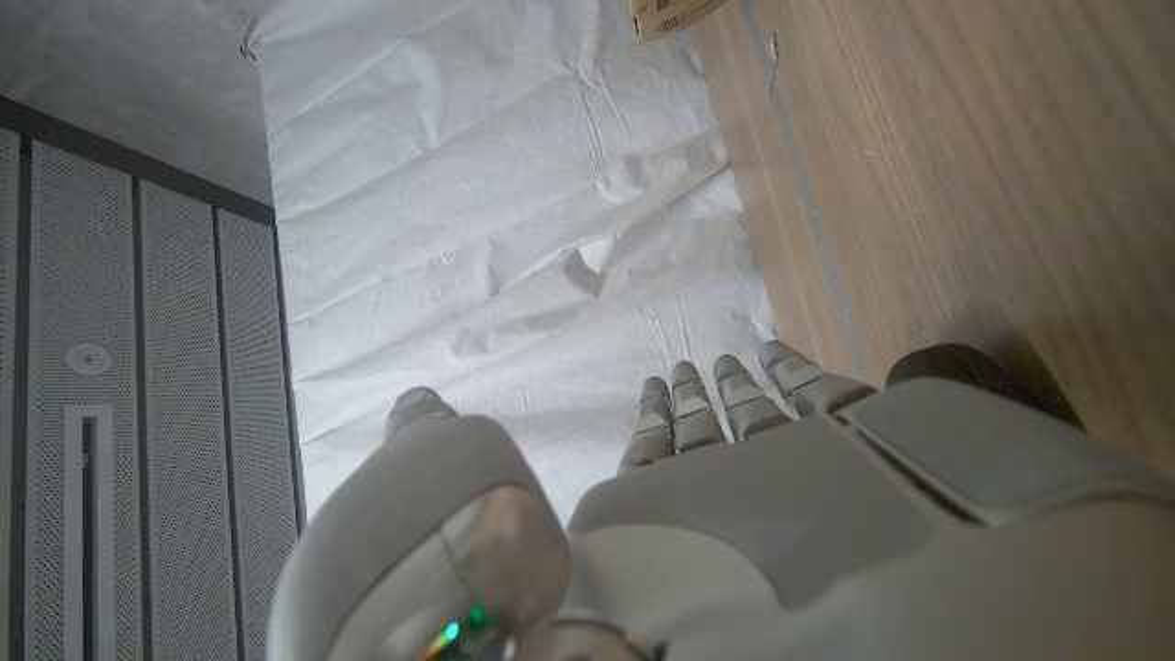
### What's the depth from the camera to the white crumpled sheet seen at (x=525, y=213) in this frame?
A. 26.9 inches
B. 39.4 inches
A

